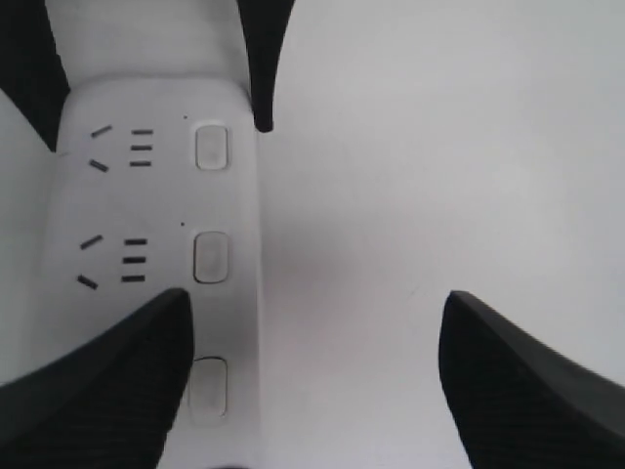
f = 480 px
how far left right up down to get on the power strip at pixel column 154, row 200
[centimetres] Answer: left 5.5, then up 1.9
how much further does the gripper need to advance to be level with the power strip at pixel column 154, row 200
[centimetres] Answer: 5.7
